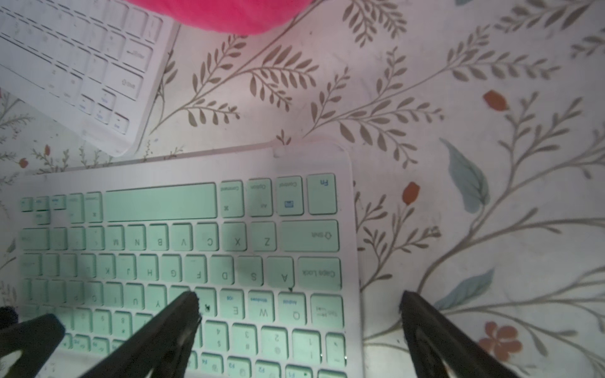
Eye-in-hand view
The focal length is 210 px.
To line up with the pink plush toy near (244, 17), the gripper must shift left.
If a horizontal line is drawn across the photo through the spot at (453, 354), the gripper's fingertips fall above it.
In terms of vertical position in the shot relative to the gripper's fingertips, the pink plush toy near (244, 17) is further up.
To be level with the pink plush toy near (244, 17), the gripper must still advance 4.8 cm.
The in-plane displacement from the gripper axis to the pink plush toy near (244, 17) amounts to 2.5 cm to the left and 10.7 cm up.
